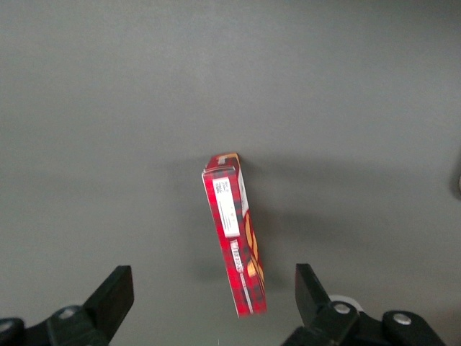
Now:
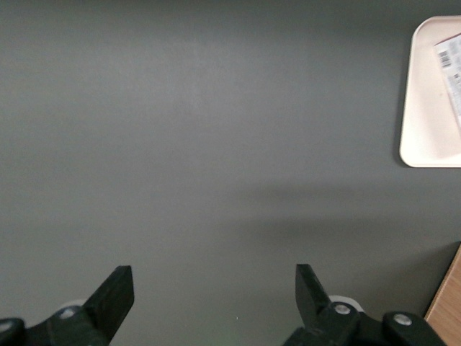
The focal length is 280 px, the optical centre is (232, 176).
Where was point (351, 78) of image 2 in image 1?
[420, 73]
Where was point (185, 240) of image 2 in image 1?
[168, 248]
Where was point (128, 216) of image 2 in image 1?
[100, 210]
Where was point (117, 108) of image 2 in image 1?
[96, 68]
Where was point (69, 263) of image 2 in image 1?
[23, 254]
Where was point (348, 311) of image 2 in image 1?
on the gripper
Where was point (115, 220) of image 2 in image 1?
[83, 212]
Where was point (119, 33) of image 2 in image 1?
out of view
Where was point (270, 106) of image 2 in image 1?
[303, 95]
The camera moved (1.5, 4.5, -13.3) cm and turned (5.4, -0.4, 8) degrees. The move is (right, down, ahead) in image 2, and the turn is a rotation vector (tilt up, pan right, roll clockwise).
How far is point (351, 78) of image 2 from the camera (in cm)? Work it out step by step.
Match in image 1: (420, 73)
Lens distortion: small
With the camera's turn undone = (420, 73) rotated by (-5.4, 0.4, -8) degrees = (403, 77)
Disparity in x = 403 - 351 = 52 px
Pixels from centre = 403 - 232 = 171 px
Depth = (focal length * move right - pixels from centre * move ahead) / disparity = (280 * 1.5 - 171 * (-13.3)) / 52 = (420 - (-2274.3)) / 52 = 2694.3 / 52 = 51.8 cm
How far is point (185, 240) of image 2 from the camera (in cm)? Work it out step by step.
Match in image 1: (168, 248)
Lens distortion: small
With the camera's turn undone = (168, 248) rotated by (-5.4, 0.4, -8) degrees = (181, 285)
Disparity in y = 285 - 240 = 45 px
Pixels from centre = 285 - 176 = 109 px
Depth = (focal length * move down - pixels from centre * move ahead) / disparity = (280 * 4.5 - 109 * (-13.3)) / 45 = (1260 - (-1449.7)) / 45 = 2709.7 / 45 = 60.2 cm
